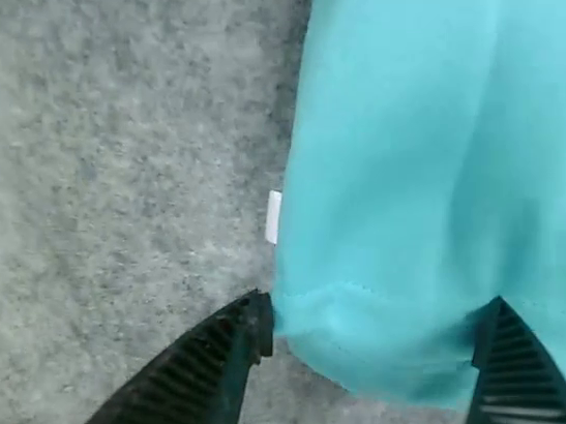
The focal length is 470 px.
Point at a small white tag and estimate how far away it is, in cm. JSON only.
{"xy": [273, 197], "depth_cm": 13.7}
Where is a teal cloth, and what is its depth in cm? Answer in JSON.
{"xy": [463, 173], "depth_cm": 12.8}
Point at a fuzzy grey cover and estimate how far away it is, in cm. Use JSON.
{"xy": [133, 118], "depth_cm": 12.6}
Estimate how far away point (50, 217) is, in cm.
14.0
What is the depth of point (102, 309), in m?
0.156
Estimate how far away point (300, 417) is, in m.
0.181
